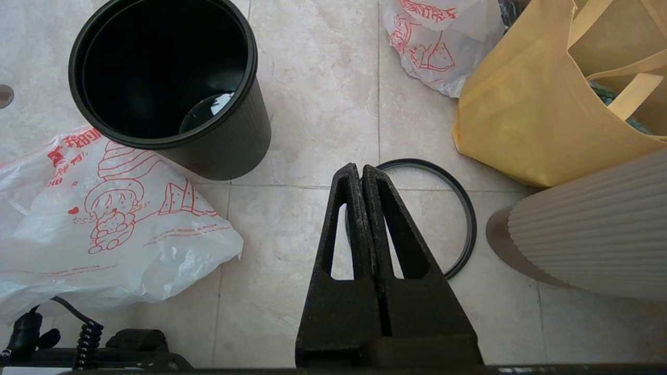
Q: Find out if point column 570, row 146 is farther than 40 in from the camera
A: No.
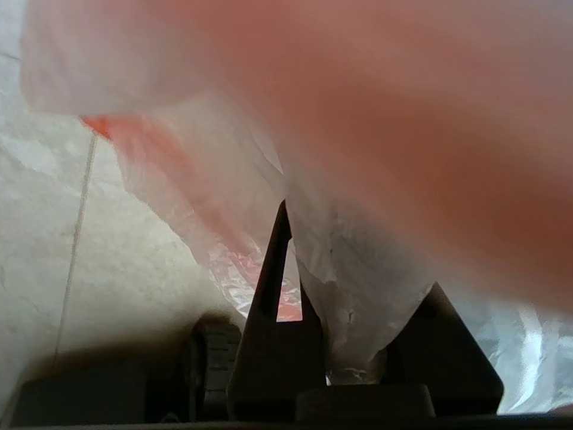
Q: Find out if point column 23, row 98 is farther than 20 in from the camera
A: No.
